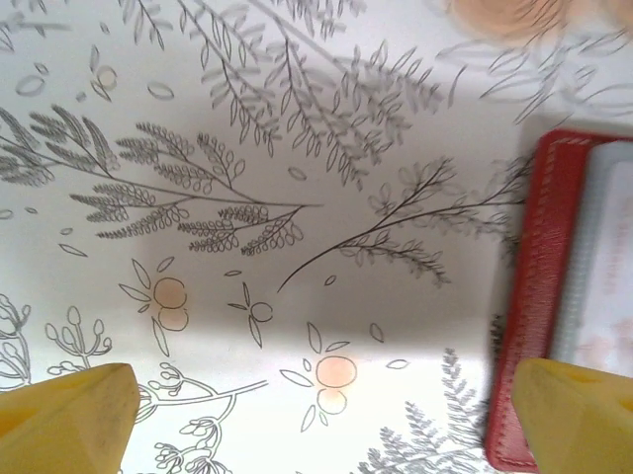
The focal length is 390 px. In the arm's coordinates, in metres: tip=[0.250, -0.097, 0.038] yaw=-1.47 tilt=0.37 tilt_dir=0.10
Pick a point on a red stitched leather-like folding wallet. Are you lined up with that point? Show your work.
Red stitched leather-like folding wallet: at (561, 157)
Where the gripper would land: (326, 339)
Error right in the picture ≈ 0.067 m
Error up in the picture ≈ 0.055 m
Picture right, in the arm's axes = (cos(yaw), sin(yaw)) = (cos(-1.47), sin(-1.47)) = (0.101, -0.995)
Picture up, in the arm's axes = (-sin(yaw), cos(yaw)) = (0.995, 0.101)
Move = error right × picture right + error up × picture up = 0.067 × (0.101, -0.995) + 0.055 × (0.995, 0.101) = (0.061, -0.061) m
New position = tip + move = (0.250, -0.097) + (0.061, -0.061) = (0.311, -0.158) m
Distance to move = √(0.061² + (-0.061)²) = 0.086 m
Lined up (within 0.02 m)? 0.086 ≥ 0.02, so no
